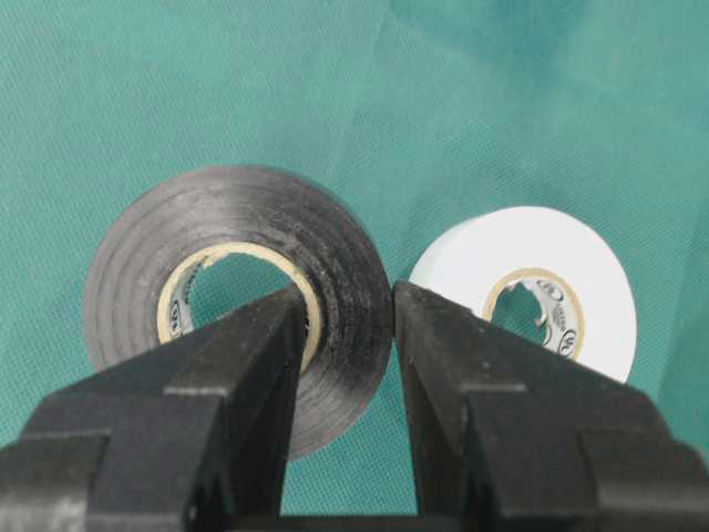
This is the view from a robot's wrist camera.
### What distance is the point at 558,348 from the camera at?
About 23.9 centimetres from the camera.

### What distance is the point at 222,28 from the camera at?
About 22.2 centimetres from the camera.

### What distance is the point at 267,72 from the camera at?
About 22.5 centimetres from the camera.

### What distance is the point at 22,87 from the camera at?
About 20.4 centimetres from the camera.

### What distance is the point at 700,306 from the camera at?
About 27.2 centimetres from the camera.

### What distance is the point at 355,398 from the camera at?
About 16.2 centimetres from the camera.

